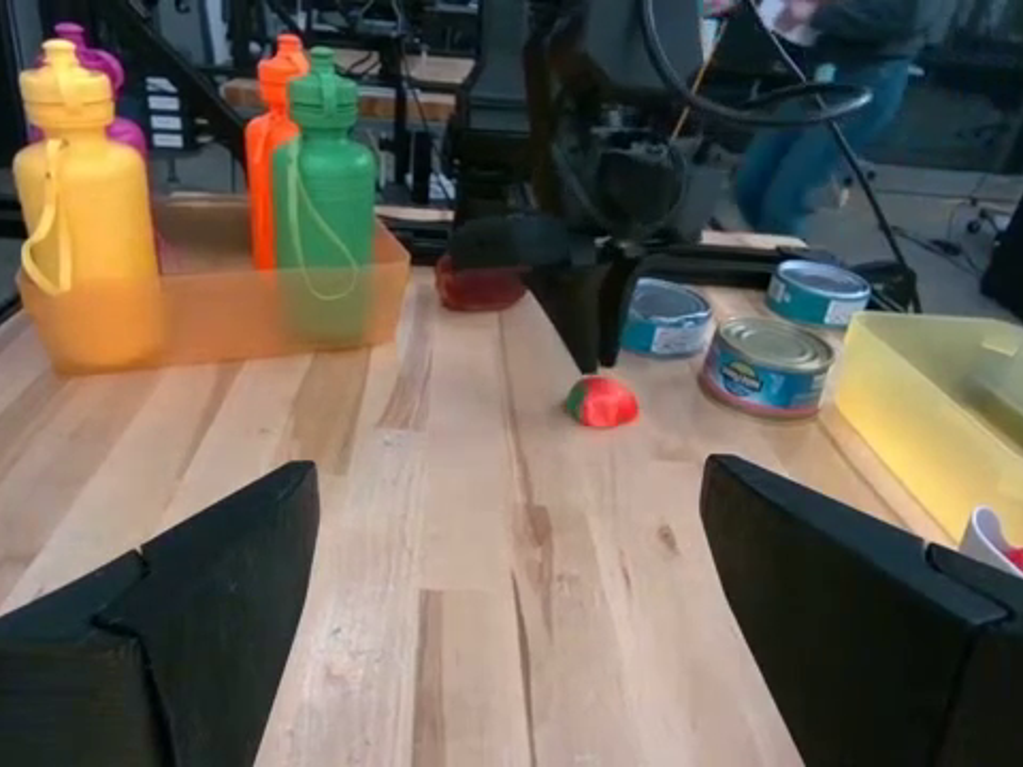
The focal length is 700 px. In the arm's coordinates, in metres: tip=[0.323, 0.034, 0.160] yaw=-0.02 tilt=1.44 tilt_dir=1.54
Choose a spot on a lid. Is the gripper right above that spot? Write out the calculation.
Lid: pixel (325, 96)
Going straight down, the gripper lands: below the image
Error right in the image ≈ -0.099 m
Error up in the image ≈ 0.399 m
Image right, in the arm's axes = (cos(yaw), sin(yaw)) = (cos(-0.02), sin(-0.02)) = (1.000, -0.020)
Image up, in the arm's axes = (-sin(yaw), cos(yaw)) = (0.020, 1.000)
Move = error right × image right + error up × image up = -0.099 × (1.000, -0.020) + 0.399 × (0.020, 1.000) = (-0.091, 0.401) m
Goal = tip + move = (0.323, 0.034) + (-0.091, 0.401) = (0.232, 0.435) m
Distance to move = √((-0.091)² + 0.401²) = 0.411 m
Lined up (within 0.02 m)? 0.411 ≥ 0.02, so no
